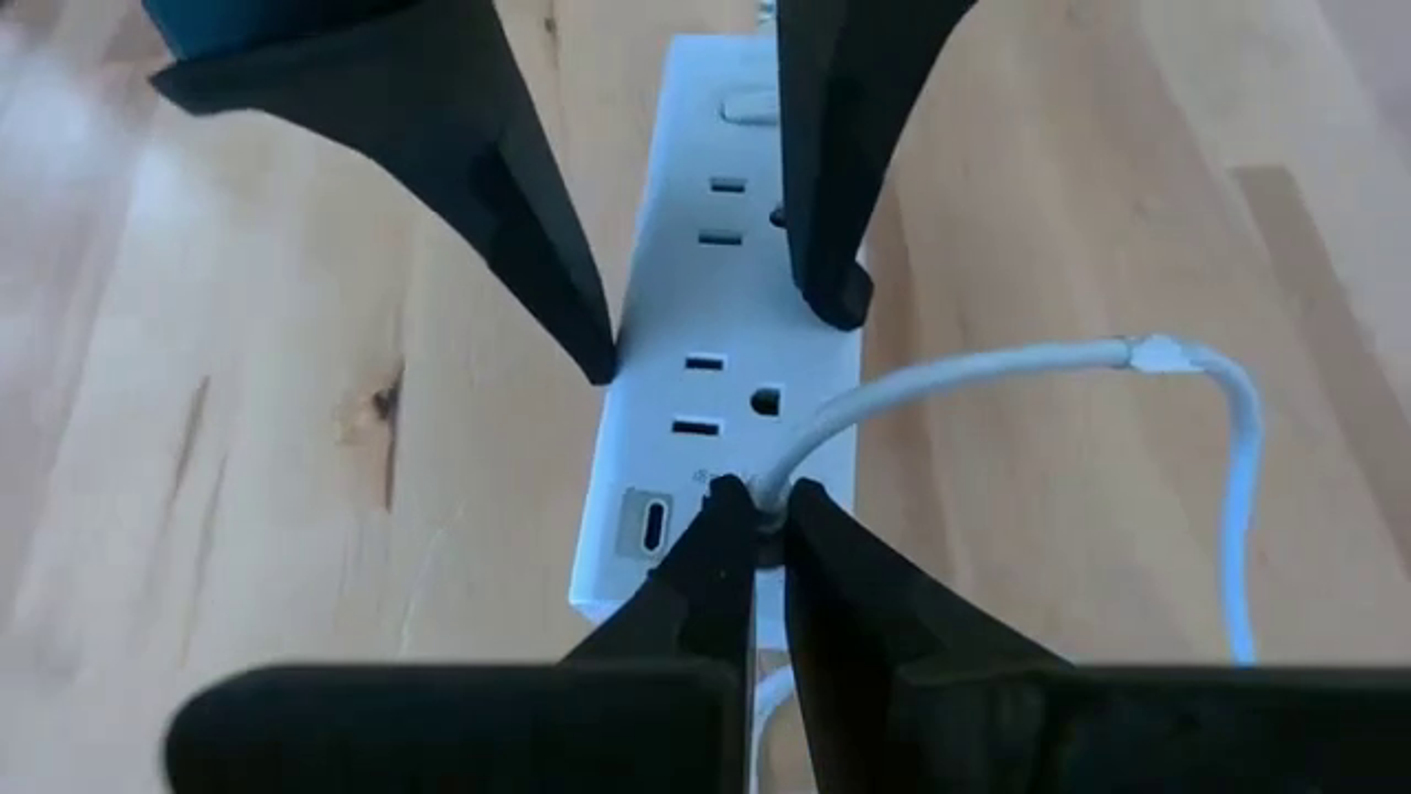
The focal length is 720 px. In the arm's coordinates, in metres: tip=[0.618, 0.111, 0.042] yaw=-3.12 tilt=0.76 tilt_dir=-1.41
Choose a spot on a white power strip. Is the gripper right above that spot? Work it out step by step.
White power strip: pixel (737, 362)
Spot straight below the gripper: (779, 561)
Gap right in the image ≈ -0.005 m
Gap up in the image ≈ 0.026 m
Image right, in the arm's axes = (cos(yaw), sin(yaw)) = (cos(-3.12), sin(-3.12)) = (-1.000, -0.022)
Image up, in the arm's axes = (-sin(yaw), cos(yaw)) = (0.022, -1.000)
Move = gap right × image right + gap up × image up = -0.005 × (-1.000, -0.022) + 0.026 × (0.022, -1.000) = (0.006, -0.026) m
New position = tip + move = (0.618, 0.111) + (0.006, -0.026) = (0.624, 0.085) m
Length of the move = √(0.006² + (-0.026)²) = 0.027 m
Lined up (within 0.02 m)? 0.027 ≥ 0.02, so no
